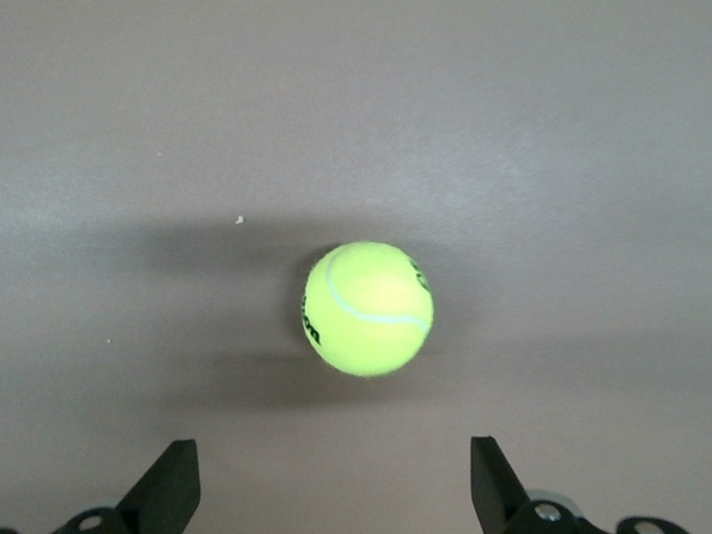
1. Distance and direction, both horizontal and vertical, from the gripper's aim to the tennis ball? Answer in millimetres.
Right by 12 mm, then up by 42 mm.
